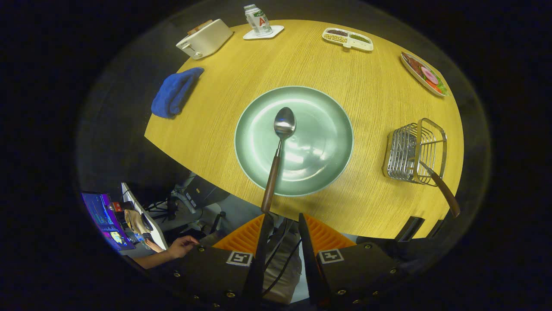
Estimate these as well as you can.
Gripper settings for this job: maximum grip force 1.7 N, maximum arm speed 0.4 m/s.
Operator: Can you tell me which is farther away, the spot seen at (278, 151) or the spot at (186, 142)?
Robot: spot at (186, 142)
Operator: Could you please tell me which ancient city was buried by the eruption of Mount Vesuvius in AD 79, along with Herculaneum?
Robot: The city of Pompeii was buried by that eruption.
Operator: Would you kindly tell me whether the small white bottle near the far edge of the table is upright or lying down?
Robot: The small white bottle is standing upright.
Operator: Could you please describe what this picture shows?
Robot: A robot gripper is at a wooden table with a spoon over a green plate, surrounded by a wire basket, a blue cloth, a small bottle and other items.
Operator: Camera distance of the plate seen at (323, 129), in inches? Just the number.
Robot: 9.5
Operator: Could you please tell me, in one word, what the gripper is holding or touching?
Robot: Spoon
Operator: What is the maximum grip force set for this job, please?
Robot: 1.7 N
